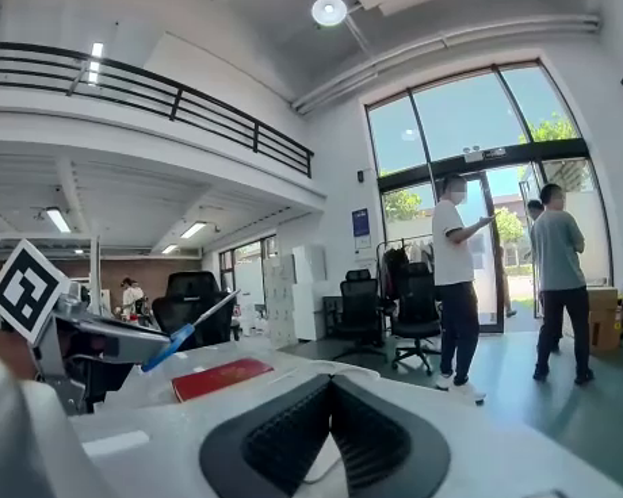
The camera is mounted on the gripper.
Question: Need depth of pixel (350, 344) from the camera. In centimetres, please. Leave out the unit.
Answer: 265.5

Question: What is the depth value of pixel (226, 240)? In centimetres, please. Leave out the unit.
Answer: 571.7

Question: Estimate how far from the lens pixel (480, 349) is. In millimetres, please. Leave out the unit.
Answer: 1735

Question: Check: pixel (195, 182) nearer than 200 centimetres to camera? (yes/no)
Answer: No.

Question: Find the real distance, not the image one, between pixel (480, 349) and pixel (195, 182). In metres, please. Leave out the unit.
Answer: 4.340

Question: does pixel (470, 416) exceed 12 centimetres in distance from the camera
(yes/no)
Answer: Yes.

